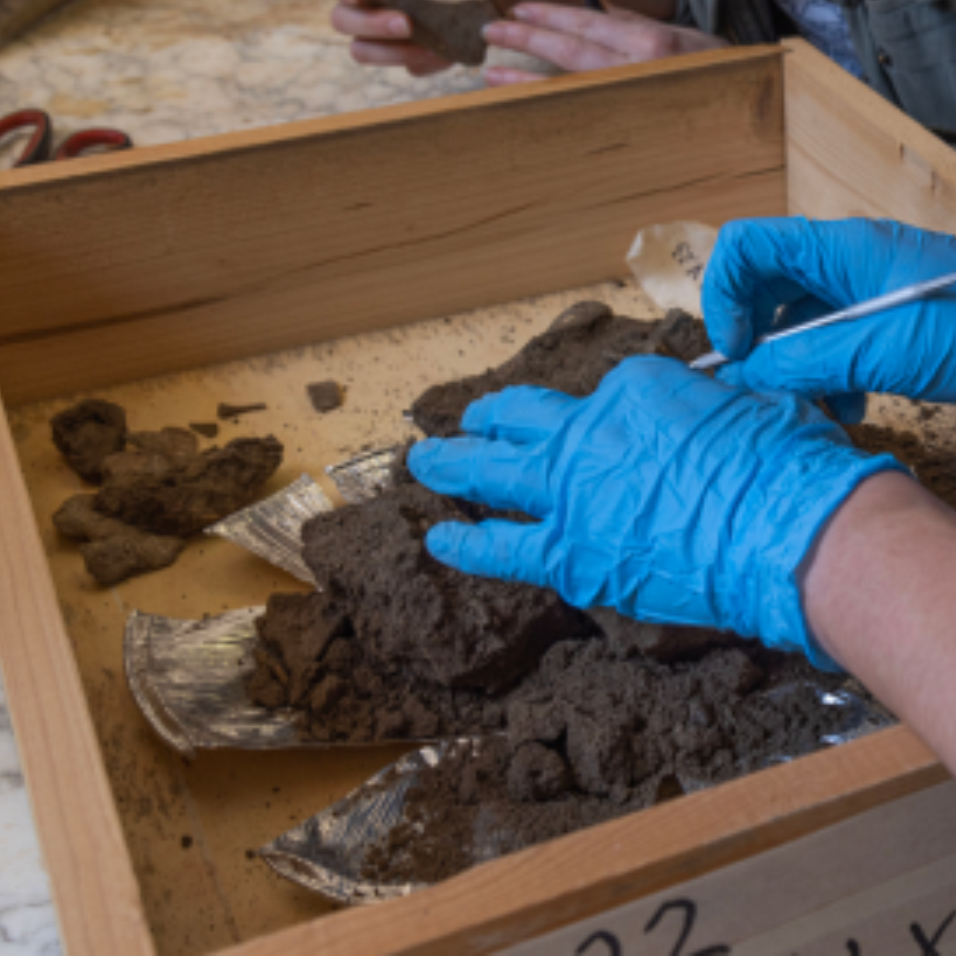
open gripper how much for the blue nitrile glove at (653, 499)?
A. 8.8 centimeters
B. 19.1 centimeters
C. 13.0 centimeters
A. 8.8 centimeters
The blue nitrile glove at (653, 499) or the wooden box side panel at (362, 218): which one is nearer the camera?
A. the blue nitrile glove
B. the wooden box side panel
A. the blue nitrile glove
